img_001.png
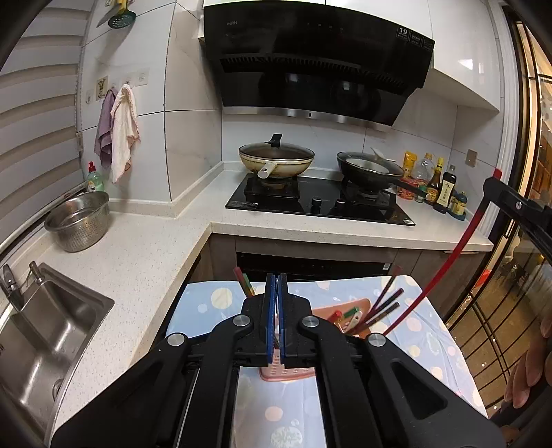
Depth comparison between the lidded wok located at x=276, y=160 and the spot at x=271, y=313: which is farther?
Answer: the lidded wok located at x=276, y=160
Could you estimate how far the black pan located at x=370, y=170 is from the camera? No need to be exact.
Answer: 30 inches
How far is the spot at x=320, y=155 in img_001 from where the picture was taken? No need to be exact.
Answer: 43 inches
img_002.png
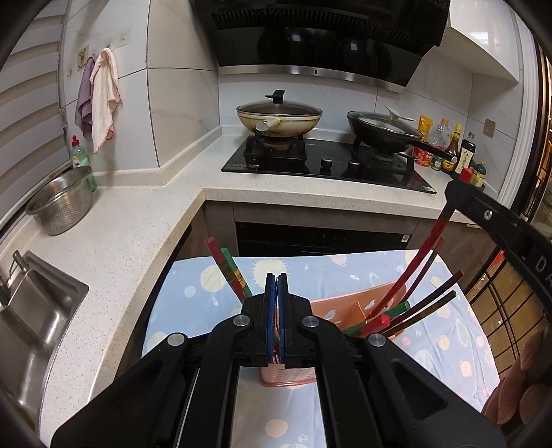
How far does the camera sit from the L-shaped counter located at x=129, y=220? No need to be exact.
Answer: 17 inches
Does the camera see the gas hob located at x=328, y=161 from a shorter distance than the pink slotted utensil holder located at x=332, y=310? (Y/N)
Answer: N
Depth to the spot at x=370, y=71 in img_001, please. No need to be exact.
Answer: 25 inches
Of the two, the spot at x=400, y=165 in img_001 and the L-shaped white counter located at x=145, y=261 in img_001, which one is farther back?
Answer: the spot at x=400, y=165 in img_001
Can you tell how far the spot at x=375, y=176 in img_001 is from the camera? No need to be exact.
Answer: 30 inches
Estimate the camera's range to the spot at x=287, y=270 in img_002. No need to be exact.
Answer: 15 inches
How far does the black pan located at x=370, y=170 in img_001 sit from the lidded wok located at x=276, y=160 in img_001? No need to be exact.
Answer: 14 inches
